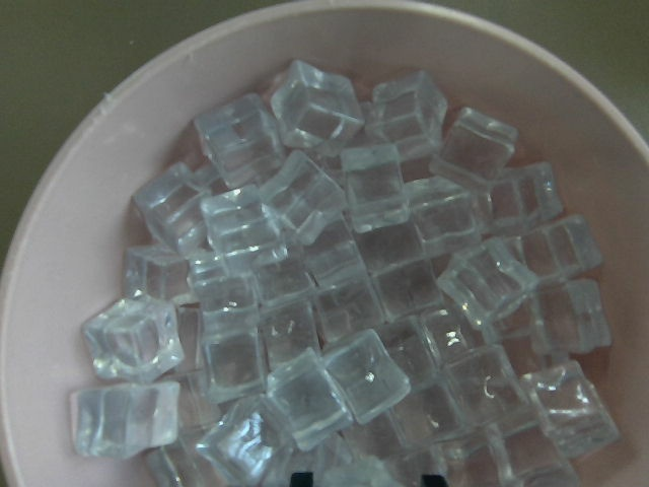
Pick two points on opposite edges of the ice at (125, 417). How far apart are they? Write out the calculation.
True size ≈ 2.1 cm
Endpoints: (124, 385), (128, 457)
Apparent size = sqrt((128 - 124)^2 + (457 - 385)^2) = 72 px
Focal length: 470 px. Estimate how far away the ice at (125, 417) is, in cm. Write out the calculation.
Distance from the camera = focal length * true size / apparent size = 470 * 2.1 / 72 = 13.7 cm
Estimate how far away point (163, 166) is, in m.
0.164
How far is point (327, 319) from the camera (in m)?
0.179
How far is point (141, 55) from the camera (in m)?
0.227
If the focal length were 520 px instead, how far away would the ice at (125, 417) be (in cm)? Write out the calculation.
Distance from the camera = focal length * true size / apparent size = 520 * 2.1 / 72 = 15.2 cm
